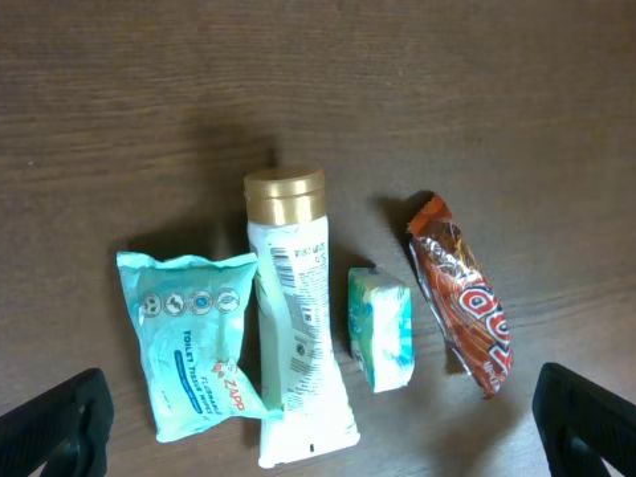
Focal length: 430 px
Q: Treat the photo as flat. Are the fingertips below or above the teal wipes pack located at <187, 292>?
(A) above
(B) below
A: (B) below
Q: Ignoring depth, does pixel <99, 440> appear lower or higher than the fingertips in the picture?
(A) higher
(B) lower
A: (B) lower
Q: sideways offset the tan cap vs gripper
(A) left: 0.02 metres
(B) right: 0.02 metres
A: (A) left: 0.02 metres
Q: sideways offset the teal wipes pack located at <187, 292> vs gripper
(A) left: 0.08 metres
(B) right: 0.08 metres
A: (A) left: 0.08 metres
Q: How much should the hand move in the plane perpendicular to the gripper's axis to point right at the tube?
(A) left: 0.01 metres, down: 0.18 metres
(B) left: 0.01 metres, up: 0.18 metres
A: (A) left: 0.01 metres, down: 0.18 metres
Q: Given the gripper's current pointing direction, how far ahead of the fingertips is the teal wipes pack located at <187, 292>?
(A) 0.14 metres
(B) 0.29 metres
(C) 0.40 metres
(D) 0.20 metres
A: (A) 0.14 metres
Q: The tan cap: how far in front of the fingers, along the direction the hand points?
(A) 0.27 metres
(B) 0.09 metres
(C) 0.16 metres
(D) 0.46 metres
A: (C) 0.16 metres
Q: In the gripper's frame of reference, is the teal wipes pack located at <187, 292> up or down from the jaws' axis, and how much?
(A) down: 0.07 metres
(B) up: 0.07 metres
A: (A) down: 0.07 metres
